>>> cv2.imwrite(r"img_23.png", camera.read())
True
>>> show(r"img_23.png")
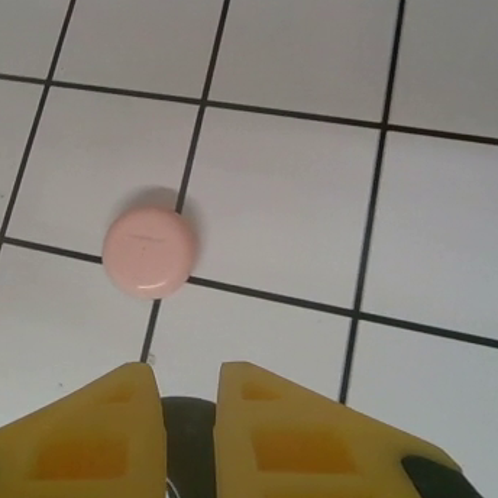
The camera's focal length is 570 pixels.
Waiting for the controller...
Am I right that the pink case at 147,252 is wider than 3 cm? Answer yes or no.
yes
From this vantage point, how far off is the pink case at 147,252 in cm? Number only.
29.2
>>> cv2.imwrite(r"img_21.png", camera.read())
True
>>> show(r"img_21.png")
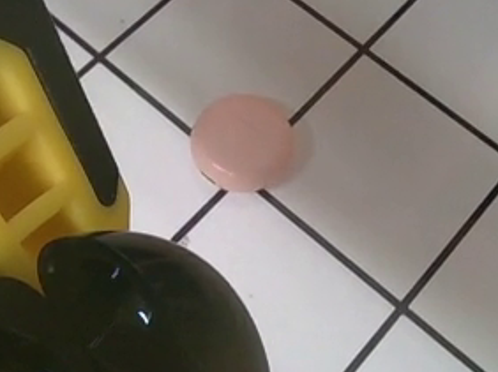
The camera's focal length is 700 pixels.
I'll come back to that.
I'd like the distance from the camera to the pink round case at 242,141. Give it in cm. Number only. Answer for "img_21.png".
33.2
